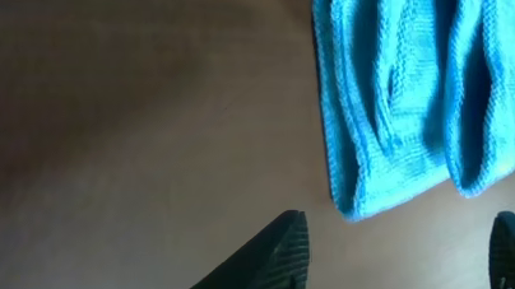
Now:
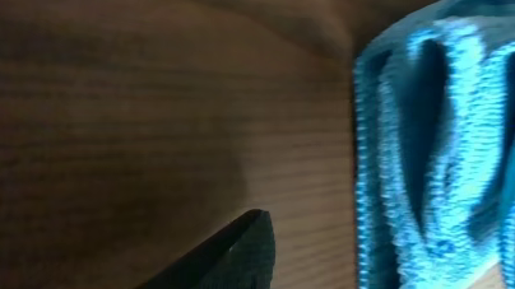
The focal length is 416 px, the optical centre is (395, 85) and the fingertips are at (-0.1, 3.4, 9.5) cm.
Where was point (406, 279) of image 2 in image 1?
[363, 169]
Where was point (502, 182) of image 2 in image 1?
[443, 96]
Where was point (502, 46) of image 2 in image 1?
out of view
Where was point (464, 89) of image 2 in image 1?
[395, 11]
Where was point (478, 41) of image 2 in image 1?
out of view
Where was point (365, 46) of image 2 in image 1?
out of view
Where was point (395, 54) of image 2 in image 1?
out of view
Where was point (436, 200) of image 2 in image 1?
[383, 105]
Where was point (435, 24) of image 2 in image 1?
out of view
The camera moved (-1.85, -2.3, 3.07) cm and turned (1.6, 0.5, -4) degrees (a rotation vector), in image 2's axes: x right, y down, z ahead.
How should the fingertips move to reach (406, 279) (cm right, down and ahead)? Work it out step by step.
Same point in image 1: (363, 169)
Lens distortion: small
Corrected for the turn = (363, 169) rotated by (-1.6, -0.5, 4) degrees = (353, 179)
Disparity in y = 179 - 279 = -100 px
Pixels from centre = 179 - 85 = 94 px
Depth = (focal length × move down - pixels from centre × move ahead) / disparity = (416 × (-2.3) - 94 × 3.07) / (-100) = (-956.8 - 288.58) / (-100) = -1245.38 / (-100) = 12.5 cm
Right of the camera = (x - centre x) × depth / focal length = (406 - 395) × 12.5 / 416 = 0.3 cm
Down from the camera = (y - centre y) × depth / focal length = (279 - 85) × 12.5 / 416 = 5.8 cm
Offset = (right, down, depth) - fingertips = (0.3, 5.8, 12.5) - (-0.1, 3.4, 9.5) = (0.4, 2.4, 3.0) cm
Would closing now pinch that exact spot? no
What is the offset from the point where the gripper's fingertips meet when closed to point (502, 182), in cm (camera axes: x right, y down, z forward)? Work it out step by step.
Same point in image 1: (443, 96)
Lens distortion: small
Corrected for the turn = (443, 96) rotated by (-1.6, -0.5, 4) degrees = (438, 111)
Disparity in y = 111 - 182 = -71 px
Pixels from centre = 111 - 85 = 26 px
Depth = (focal length × move down - pixels from centre × move ahead) / disparity = (416 × (-2.3) - 26 × 3.07) / (-71) = (-956.8 - 79.82) / (-71) = -1036.62 / (-71) = 14.6 cm
Right of the camera = (x - centre x) × depth / focal length = (502 - 395) × 14.6 / 416 = 3.8 cm
Down from the camera = (y - centre y) × depth / focal length = (182 - 85) × 14.6 / 416 = 3.4 cm
Offset = (right, down, depth) - fingertips = (3.8, 3.4, 14.6) - (-0.1, 3.4, 9.5) = (3.9, 0.0, 5.1) cm
Would closing now pinch that exact spot? no
